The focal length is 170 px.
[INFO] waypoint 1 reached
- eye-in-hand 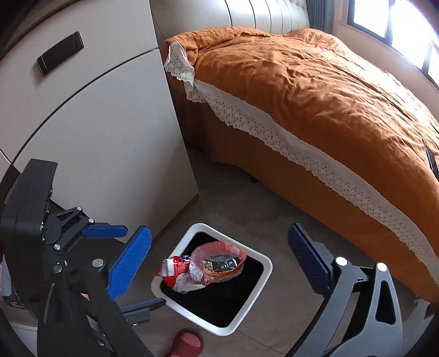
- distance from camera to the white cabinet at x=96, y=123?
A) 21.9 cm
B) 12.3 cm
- A
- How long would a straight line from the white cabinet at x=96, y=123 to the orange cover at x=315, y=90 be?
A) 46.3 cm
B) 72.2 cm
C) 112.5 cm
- A
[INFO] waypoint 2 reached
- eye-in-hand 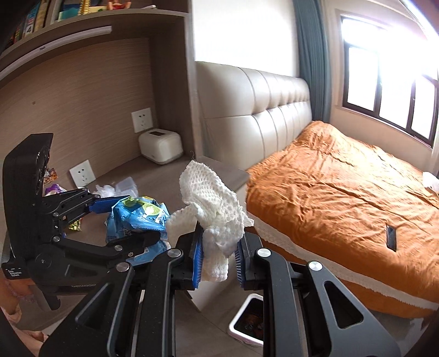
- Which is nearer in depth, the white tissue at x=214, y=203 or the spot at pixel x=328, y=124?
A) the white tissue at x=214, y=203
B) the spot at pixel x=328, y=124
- A
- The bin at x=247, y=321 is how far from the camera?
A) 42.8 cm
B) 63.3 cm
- B
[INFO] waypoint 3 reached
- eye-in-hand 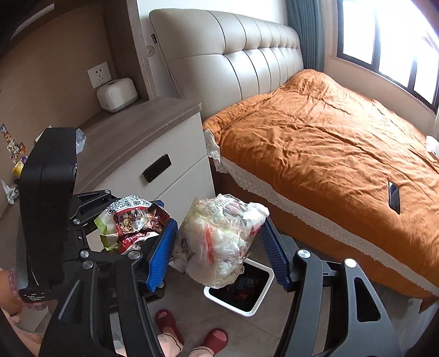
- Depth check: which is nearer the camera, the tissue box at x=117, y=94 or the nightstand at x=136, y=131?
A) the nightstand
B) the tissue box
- A
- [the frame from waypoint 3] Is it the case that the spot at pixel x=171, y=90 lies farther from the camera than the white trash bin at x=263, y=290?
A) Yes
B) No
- A
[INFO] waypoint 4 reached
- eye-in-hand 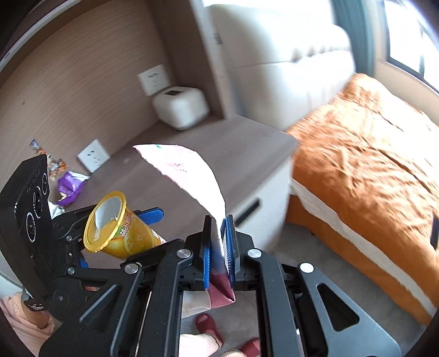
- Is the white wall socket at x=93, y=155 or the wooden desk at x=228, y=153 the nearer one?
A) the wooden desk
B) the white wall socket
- A
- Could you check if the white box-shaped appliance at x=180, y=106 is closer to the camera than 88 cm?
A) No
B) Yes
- B
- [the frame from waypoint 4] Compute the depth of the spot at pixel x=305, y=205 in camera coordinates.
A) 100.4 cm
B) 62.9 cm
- B
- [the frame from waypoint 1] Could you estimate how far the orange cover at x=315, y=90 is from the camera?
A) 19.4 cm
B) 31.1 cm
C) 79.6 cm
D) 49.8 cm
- B
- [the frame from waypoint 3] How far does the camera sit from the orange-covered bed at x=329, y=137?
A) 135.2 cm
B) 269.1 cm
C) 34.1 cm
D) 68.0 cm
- D
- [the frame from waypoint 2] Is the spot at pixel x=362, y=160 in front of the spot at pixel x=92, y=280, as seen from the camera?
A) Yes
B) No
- B
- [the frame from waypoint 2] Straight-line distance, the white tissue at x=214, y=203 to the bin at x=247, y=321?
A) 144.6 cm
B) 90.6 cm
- B
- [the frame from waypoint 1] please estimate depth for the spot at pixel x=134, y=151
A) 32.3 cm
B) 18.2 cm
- A
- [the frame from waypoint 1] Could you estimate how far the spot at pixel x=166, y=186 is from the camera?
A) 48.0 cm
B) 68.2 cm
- A
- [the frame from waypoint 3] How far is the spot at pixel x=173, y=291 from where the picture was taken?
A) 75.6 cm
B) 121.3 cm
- A
